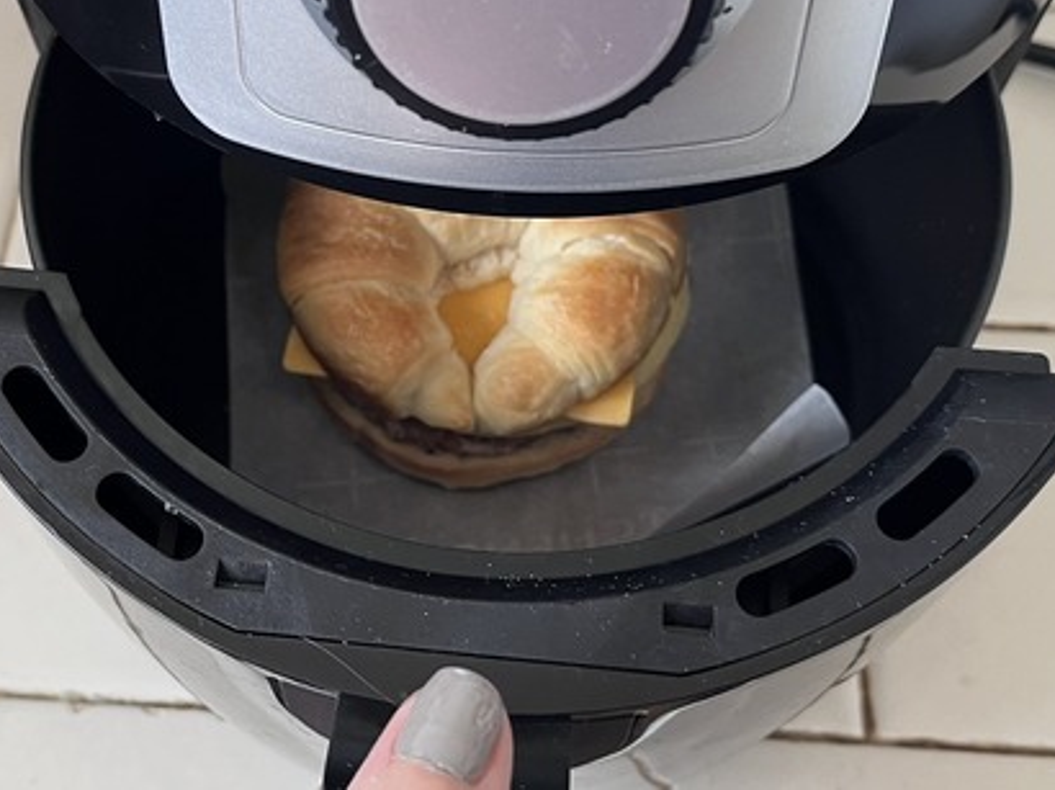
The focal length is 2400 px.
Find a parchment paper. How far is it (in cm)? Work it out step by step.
Position in the image: (590, 492)
Endpoints: (235, 415), (832, 405)
Size in the image = sqrt((832 - 235)^2 + (415 - 405)^2) = 597 px
Actual size ≈ 15.5 cm
Distance from the camera = focal length * actual size / size in the image = 2400 * 15.5 / 597 = 62.3 cm
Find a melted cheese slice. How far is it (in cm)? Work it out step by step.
Position in the image: (474, 340)
Endpoints: (292, 330), (631, 379)
Size in the image = sqrt((631 - 292)^2 + (379 - 330)^2) = 343 px
Actual size ≈ 8.5 cm
Distance from the camera = focal length * actual size / size in the image = 2400 * 8.5 / 343 = 59.5 cm
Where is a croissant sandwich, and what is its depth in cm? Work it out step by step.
Position in the image: (479, 328)
Endpoints: (289, 307), (670, 348)
Size in the image = sqrt((670 - 289)^2 + (348 - 307)^2) = 383 px
Actual size ≈ 9.3 cm
Distance from the camera = focal length * actual size / size in the image = 2400 * 9.3 / 383 = 58.3 cm
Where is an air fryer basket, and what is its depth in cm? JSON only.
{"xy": [526, 621], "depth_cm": 45.9}
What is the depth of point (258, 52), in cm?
46.2
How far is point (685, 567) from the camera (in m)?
0.46
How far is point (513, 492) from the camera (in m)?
0.61
